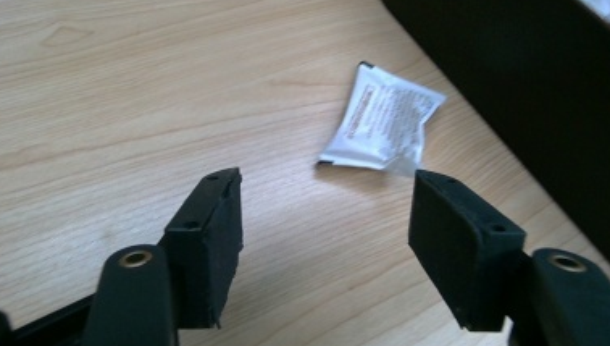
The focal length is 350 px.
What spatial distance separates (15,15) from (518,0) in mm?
227

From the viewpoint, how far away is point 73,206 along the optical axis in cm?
12.4

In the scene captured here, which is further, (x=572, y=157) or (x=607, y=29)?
(x=572, y=157)

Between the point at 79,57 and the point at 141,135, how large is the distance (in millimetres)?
52

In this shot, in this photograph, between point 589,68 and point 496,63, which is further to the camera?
point 496,63

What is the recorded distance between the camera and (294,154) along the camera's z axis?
0.504 ft

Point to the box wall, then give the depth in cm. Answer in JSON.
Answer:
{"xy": [515, 86], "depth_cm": 16.3}

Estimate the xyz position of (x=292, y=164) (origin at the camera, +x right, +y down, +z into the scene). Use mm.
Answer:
(-5, -4, 151)

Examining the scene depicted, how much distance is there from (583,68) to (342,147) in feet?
0.317

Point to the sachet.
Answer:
(384, 118)

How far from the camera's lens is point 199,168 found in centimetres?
14.1

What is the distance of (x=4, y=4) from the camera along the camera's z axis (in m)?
0.162

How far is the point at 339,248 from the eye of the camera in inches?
5.53

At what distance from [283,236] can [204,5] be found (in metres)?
0.133

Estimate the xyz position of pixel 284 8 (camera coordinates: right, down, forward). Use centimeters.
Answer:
(-1.2, -9.3, 19.7)

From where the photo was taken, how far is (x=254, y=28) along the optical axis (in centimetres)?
18.4

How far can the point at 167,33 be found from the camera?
6.73 inches

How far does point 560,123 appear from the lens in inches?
6.04

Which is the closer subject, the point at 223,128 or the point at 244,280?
the point at 244,280
